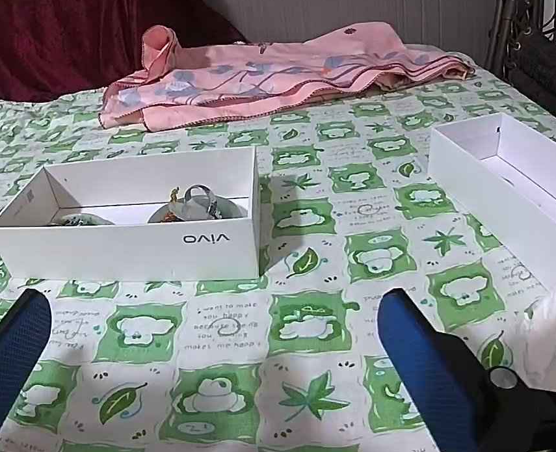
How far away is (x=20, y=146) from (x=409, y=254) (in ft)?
1.638

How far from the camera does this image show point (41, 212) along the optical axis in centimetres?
28.9

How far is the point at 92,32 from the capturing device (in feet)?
1.854

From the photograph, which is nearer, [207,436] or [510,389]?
[510,389]

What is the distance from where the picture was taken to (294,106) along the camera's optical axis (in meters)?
0.461

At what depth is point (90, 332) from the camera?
209 millimetres

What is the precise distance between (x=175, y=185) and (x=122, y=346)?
145mm

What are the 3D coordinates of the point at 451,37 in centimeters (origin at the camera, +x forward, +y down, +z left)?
(76.4, -40.1, -40.5)

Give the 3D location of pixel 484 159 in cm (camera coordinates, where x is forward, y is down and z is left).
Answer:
(33.4, -5.5, -19.4)

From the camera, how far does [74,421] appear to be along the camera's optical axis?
0.161m

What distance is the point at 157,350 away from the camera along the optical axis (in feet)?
0.659

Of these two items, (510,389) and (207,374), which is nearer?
(510,389)

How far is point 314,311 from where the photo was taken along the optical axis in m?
0.219

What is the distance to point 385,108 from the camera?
449 millimetres

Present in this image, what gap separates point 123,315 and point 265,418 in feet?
0.354

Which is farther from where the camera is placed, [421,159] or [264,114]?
[264,114]

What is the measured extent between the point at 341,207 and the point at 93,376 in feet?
0.668
